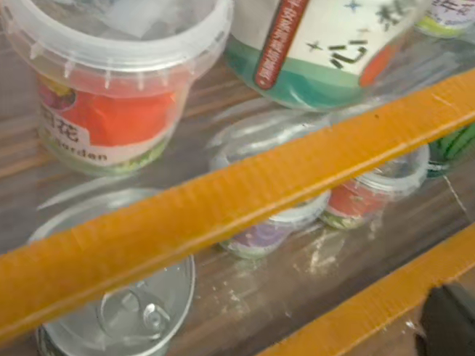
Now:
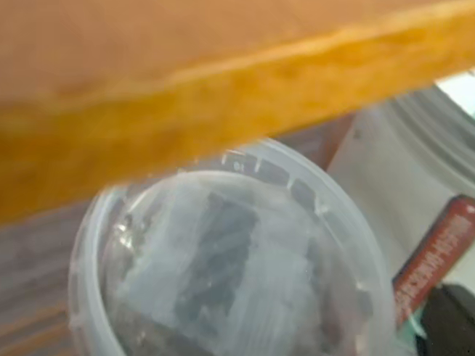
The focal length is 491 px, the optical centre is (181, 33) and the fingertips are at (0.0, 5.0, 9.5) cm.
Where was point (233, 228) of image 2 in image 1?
out of view
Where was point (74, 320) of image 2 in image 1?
out of view
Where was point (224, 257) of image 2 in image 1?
out of view
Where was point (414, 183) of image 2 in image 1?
out of view
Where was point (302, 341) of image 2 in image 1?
[163, 19]
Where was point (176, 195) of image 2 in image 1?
out of view
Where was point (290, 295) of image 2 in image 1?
out of view
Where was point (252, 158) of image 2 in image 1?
out of view
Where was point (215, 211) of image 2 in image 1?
out of view
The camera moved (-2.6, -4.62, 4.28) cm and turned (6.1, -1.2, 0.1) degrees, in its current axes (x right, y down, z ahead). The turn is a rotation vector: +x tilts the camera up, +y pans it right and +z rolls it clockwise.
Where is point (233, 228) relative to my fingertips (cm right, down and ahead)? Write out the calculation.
Match in image 1: out of view, so can't triangulate
Depth by eye ≈ 11.1 cm
Right of the camera ≈ 1.2 cm
Down from the camera ≈ 4.1 cm
From the fingertips = (right, down, depth) − fingertips = (1.2, 4.1, 11.1) − (0.0, 5.0, 9.5) = (1.2, -0.9, 1.6) cm
Between the fingers? no
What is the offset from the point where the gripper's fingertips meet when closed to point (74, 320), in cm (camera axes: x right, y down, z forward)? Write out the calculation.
Match in image 1: out of view, so can't triangulate
Depth by eye ≈ 9.5 cm
Right of the camera ≈ -2.1 cm
Down from the camera ≈ 5.2 cm
From the fingertips = (right, down, depth) − fingertips = (-2.1, 5.2, 9.5) − (0.0, 5.0, 9.5) = (-2.1, 0.2, 0.0) cm
Between the fingers? maybe
